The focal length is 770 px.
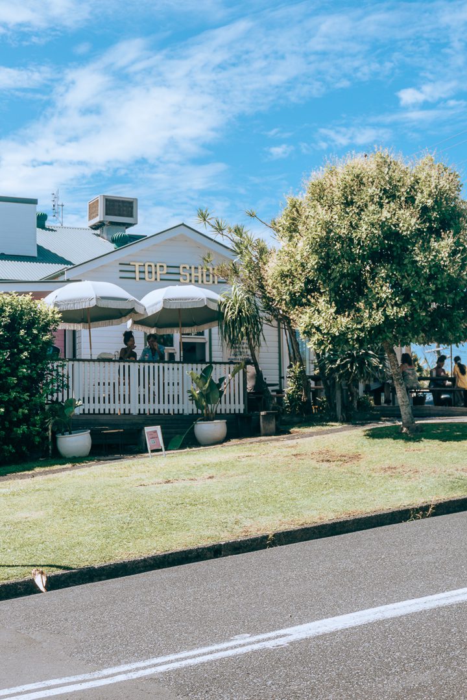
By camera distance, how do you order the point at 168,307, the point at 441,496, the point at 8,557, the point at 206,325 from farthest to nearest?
the point at 206,325 → the point at 168,307 → the point at 441,496 → the point at 8,557

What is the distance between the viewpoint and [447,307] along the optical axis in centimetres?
1388

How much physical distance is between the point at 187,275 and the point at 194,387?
5587 millimetres

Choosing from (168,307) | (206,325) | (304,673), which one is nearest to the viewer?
(304,673)

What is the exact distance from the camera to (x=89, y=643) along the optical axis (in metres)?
4.97

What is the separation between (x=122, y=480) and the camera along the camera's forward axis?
11.2m

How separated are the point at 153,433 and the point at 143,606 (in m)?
7.65

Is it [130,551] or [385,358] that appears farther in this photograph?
[385,358]

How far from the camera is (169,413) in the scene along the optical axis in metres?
16.5

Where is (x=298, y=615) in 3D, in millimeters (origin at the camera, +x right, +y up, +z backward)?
(445, -1832, -5285)

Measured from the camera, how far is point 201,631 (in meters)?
5.08

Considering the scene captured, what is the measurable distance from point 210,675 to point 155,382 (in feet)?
40.6

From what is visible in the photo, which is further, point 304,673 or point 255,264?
point 255,264

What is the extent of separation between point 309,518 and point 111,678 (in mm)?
4444

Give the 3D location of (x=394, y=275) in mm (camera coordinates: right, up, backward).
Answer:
(2818, 1298, -13398)

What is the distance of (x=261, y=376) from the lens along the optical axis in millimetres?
18406

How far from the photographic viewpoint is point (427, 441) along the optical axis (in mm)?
13148

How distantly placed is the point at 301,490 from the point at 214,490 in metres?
1.15

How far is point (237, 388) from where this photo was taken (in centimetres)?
1720

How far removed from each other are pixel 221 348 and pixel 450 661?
17926 millimetres

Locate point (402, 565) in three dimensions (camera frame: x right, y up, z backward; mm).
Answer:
(1433, -1829, -6500)

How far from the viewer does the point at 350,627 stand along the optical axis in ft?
16.1

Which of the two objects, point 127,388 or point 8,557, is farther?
point 127,388
